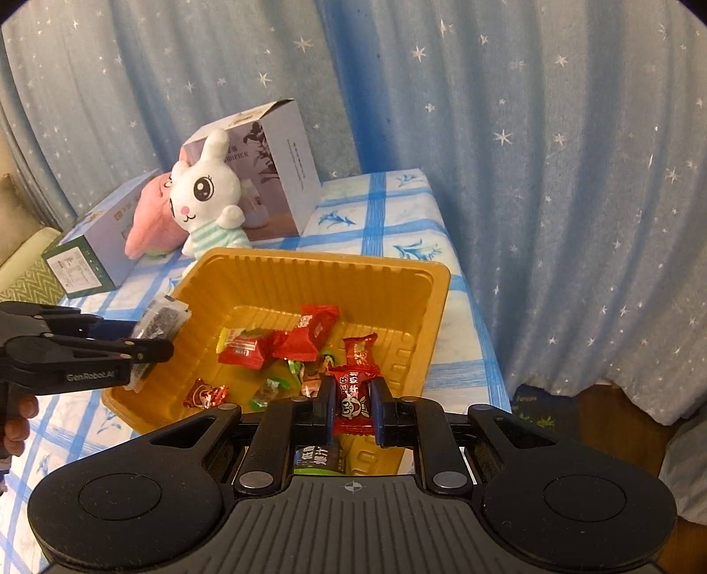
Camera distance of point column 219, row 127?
About 37.9 centimetres.
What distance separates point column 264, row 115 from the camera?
About 36.0 centimetres.
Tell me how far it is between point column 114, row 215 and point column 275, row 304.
About 42.4 centimetres.
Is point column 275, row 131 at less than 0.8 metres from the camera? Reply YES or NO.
YES.
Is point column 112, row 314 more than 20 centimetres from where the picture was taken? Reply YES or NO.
YES.
